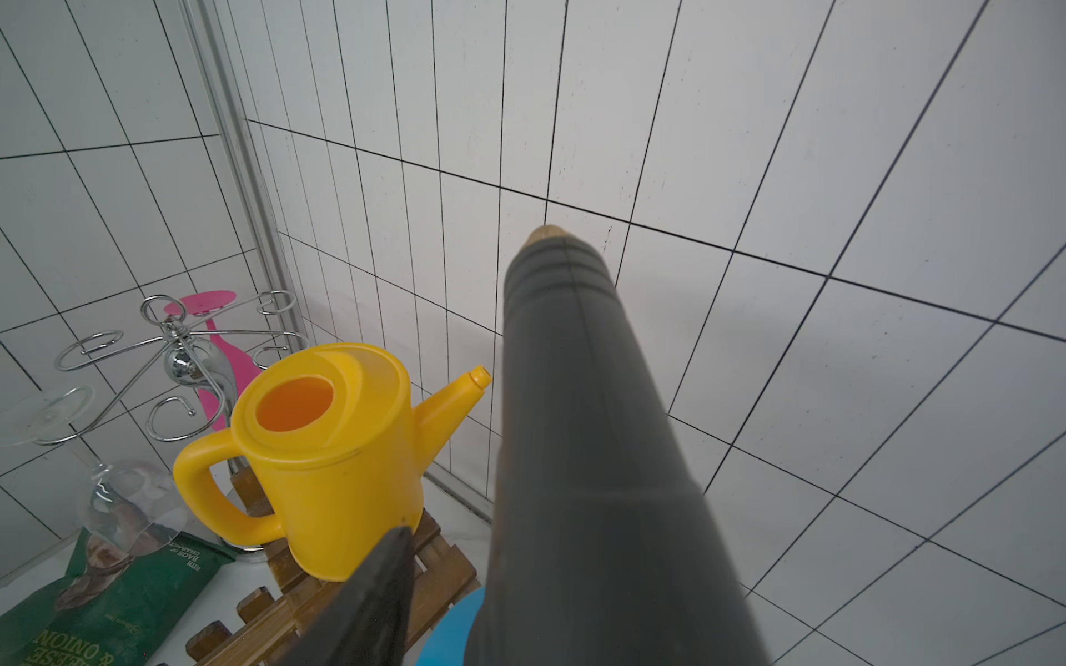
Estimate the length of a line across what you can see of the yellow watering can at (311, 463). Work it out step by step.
True size ≈ 14.3 cm
Edges: (273, 540), (371, 345)
Size in pixels = √((371 − 273)² + (540 − 345)²) = 218 px
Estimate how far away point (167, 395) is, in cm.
61.2
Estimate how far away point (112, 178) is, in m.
0.476
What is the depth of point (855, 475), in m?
0.287
